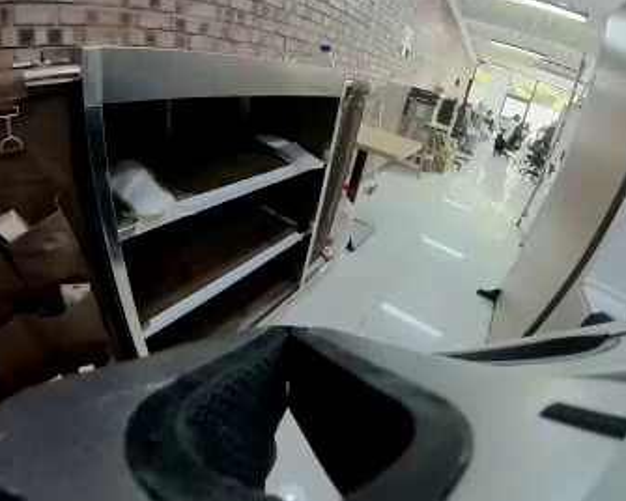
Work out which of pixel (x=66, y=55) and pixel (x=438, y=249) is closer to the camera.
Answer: pixel (x=66, y=55)
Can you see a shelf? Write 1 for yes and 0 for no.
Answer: 1
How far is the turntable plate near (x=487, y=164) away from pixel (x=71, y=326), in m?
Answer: no turntable plate in this image
